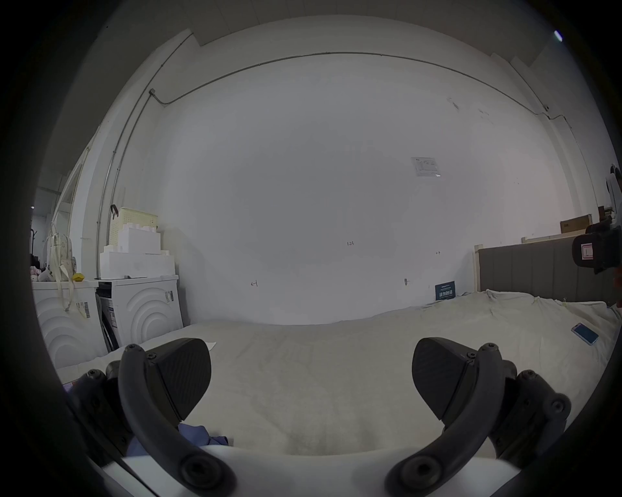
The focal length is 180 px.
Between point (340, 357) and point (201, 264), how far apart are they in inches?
45.19

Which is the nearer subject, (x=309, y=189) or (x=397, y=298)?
(x=397, y=298)

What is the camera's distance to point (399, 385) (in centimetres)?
35.7

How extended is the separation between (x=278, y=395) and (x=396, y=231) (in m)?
1.073

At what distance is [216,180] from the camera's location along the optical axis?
124.5 cm

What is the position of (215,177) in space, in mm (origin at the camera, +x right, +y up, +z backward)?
(-754, 561, -1249)

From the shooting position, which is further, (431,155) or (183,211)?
(183,211)

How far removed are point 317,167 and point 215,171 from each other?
809 mm

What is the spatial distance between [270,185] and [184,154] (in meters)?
1.035

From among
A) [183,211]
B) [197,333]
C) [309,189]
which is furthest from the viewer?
[183,211]

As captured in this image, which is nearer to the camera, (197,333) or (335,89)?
(197,333)

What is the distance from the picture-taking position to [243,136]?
1.255m

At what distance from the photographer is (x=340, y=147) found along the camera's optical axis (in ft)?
3.821

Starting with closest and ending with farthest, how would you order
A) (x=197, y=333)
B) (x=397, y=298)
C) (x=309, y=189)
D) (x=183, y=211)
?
1. (x=197, y=333)
2. (x=397, y=298)
3. (x=309, y=189)
4. (x=183, y=211)

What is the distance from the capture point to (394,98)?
3.794ft

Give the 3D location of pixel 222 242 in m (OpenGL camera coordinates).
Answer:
(-0.631, 0.046, -1.198)

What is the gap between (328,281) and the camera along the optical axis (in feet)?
3.621

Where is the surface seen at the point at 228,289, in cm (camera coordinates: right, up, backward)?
(-57.3, -27.7, -116.8)

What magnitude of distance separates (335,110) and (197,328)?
6.080 ft

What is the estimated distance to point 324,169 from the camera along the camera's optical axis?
3.816ft

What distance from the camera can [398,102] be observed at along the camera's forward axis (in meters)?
1.150

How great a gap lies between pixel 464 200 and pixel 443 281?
2.124 ft

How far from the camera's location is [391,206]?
43.41 inches
